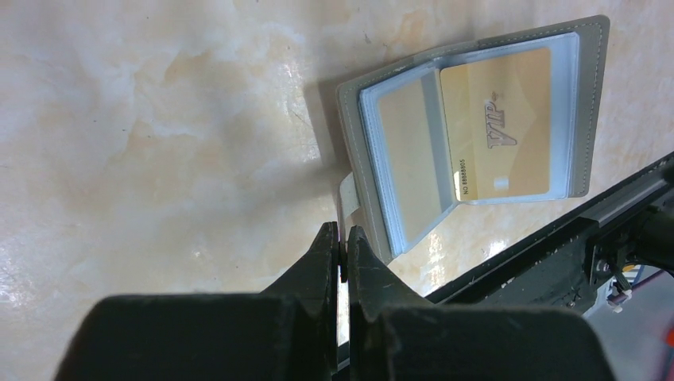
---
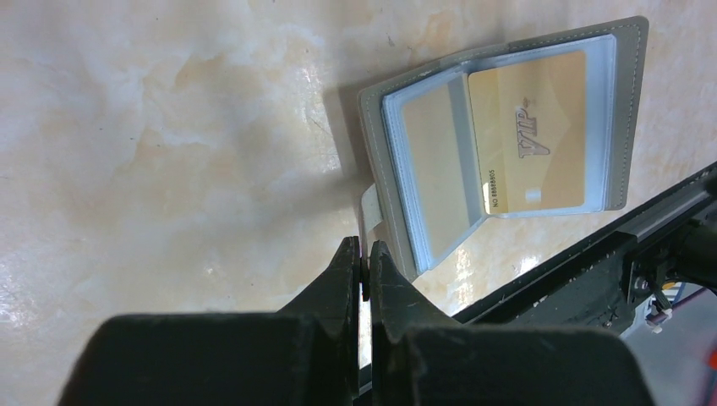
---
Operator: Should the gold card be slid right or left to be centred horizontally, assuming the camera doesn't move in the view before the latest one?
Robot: left
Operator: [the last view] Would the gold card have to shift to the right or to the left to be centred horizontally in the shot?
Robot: left
